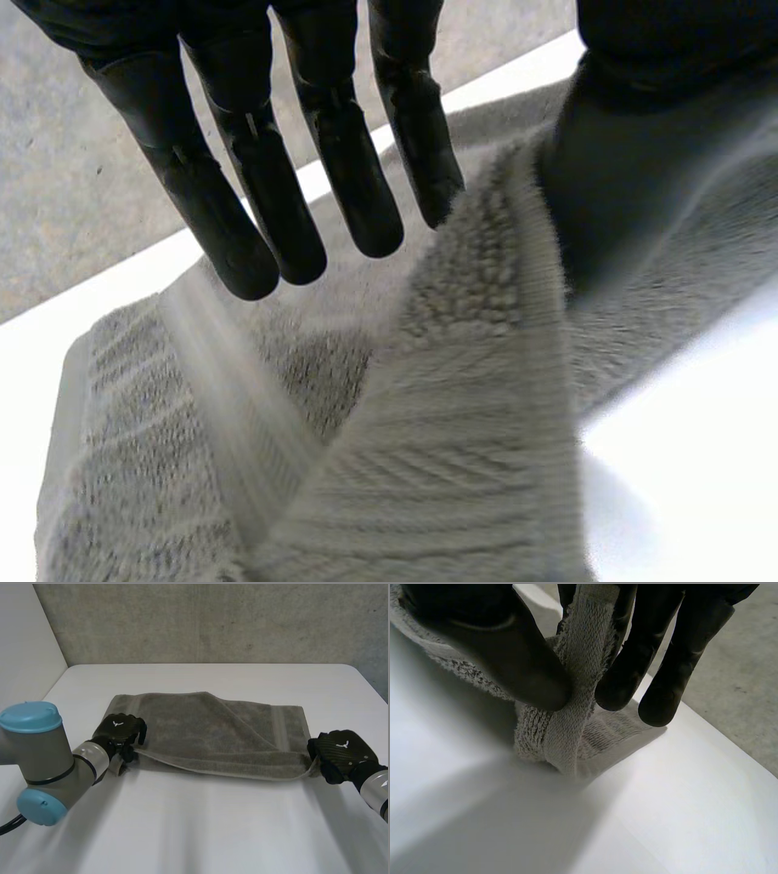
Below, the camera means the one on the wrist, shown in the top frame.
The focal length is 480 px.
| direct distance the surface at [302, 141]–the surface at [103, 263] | 28.9 cm |
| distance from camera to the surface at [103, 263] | 55.8 cm |
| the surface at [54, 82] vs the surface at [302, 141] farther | the surface at [302, 141] |
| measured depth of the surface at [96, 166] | 53.1 cm |
